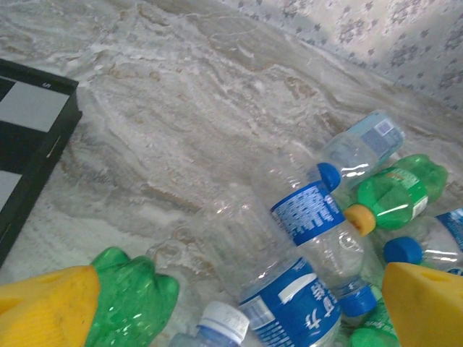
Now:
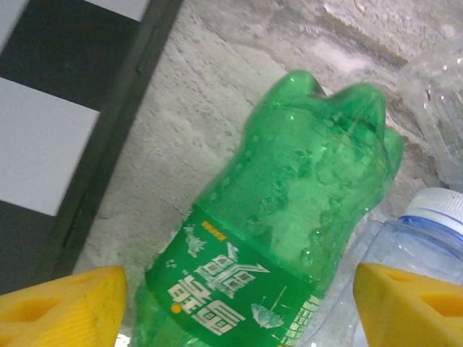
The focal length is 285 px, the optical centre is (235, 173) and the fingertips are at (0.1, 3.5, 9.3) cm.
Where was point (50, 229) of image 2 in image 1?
out of view
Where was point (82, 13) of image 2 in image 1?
out of view
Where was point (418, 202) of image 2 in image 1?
[205, 314]
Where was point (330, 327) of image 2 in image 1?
out of view
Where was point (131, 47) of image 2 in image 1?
out of view
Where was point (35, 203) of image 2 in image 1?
out of view
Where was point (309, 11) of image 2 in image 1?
[137, 187]
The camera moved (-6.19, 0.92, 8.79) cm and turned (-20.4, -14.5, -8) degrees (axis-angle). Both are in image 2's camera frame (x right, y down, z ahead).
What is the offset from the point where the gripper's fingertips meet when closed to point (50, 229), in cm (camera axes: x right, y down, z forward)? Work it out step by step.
Same point in image 1: out of view, so can't triangulate
Depth by eye ≈ 10.1 cm
Right of the camera = (x − centre x) × depth ÷ focal length = (50 − 235) × 10.1 ÷ 285 = -6.6 cm
Down from the camera = (y − centre y) × depth ÷ focal length = (229 − 173) × 10.1 ÷ 285 = 2.0 cm
Offset = (right, down, depth) − fingertips = (-6.6, 2.0, 10.1) − (0.1, 3.5, 9.3) = (-6.7, -1.5, 0.8) cm
Between the fingers? no
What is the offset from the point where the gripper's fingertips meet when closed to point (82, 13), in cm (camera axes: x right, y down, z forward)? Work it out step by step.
Same point in image 1: out of view, so can't triangulate
Depth by eye ≈ 10.7 cm
Right of the camera = (x − centre x) × depth ÷ focal length = (82 − 235) × 10.7 ÷ 285 = -5.7 cm
Down from the camera = (y − centre y) × depth ÷ focal length = (13 − 173) × 10.7 ÷ 285 = -6.0 cm
Offset = (right, down, depth) − fingertips = (-5.7, -6.0, 10.7) − (0.1, 3.5, 9.3) = (-5.8, -9.5, 1.4) cm
Between the fingers? no
